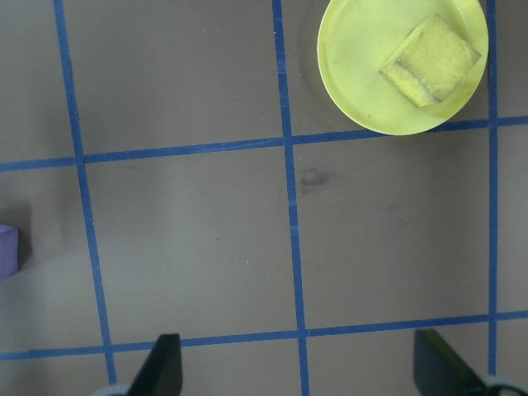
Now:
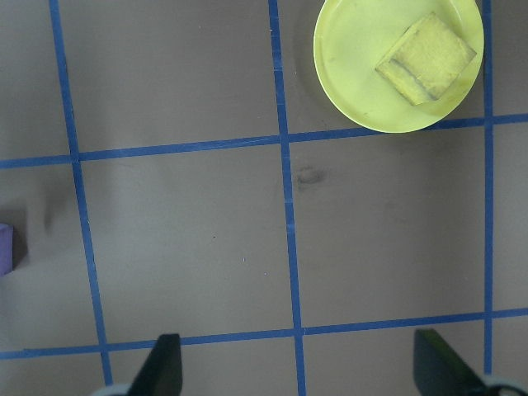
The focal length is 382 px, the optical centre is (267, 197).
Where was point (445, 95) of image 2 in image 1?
[450, 97]
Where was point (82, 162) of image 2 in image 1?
[86, 165]
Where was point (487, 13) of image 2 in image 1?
[491, 14]
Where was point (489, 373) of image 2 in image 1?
[493, 374]
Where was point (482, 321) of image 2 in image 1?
[486, 323]
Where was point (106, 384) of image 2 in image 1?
[110, 384]
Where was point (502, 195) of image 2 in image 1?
[507, 197]
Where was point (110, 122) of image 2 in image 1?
[114, 124]
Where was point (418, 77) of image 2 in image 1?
[422, 80]
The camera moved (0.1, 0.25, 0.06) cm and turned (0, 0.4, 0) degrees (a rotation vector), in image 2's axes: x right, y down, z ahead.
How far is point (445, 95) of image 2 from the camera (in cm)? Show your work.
In image 1: (450, 97)
Lens distortion: small
Corrected for the turn = (450, 97) rotated by (0, -0.4, 0) degrees = (447, 97)
Disparity in x = 447 - 445 = 2 px, too small to triangulate
Estimated depth ≈ 41.8 cm
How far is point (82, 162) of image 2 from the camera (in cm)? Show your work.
In image 1: (86, 165)
Lens distortion: small
Corrected for the turn = (86, 165) rotated by (0, -0.4, 0) degrees = (83, 165)
Disparity in y = 165 - 162 = 3 px, too small to triangulate
Estimated depth ≈ 43.9 cm
